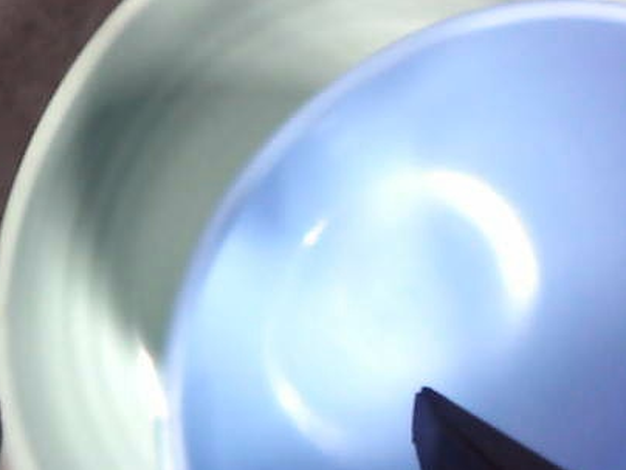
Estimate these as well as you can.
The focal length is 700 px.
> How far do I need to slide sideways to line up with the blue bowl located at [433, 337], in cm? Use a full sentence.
The side-to-side move that centers the gripper on the blue bowl located at [433, 337] is 5.8 cm to the right.
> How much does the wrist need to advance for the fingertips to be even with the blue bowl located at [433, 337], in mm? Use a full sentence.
The fingertips would draw even with the blue bowl located at [433, 337] after a forward move of 61 mm.
